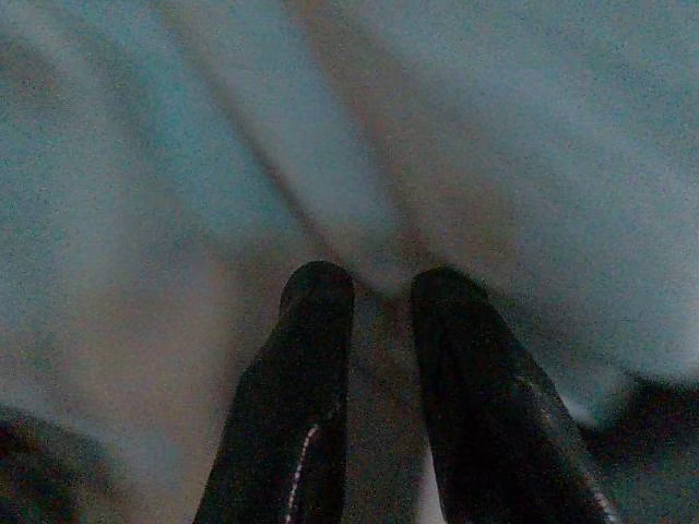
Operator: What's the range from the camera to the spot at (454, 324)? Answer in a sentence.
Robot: The distance between the camera and the spot at (454, 324) comes out to 7.3 cm.
